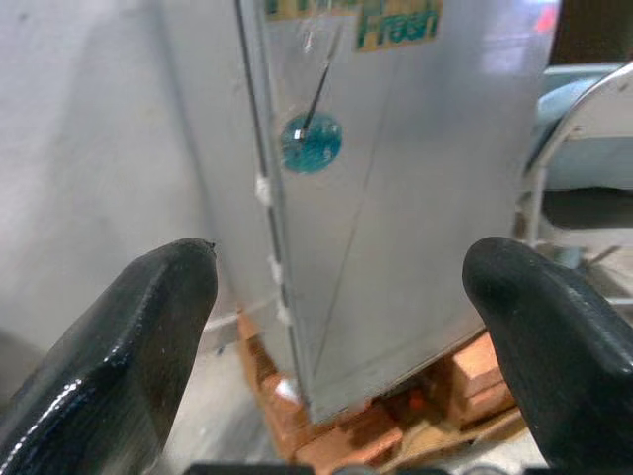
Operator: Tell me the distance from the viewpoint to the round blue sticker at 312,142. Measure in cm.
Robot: 43 cm
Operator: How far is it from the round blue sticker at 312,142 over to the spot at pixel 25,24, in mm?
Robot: 614 mm
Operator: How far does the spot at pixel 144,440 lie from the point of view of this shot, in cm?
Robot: 7 cm
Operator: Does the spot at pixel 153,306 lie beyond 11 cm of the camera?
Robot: nope
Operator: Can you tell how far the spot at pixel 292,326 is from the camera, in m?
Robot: 0.56 m
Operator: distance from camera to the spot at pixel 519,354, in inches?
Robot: 3 in
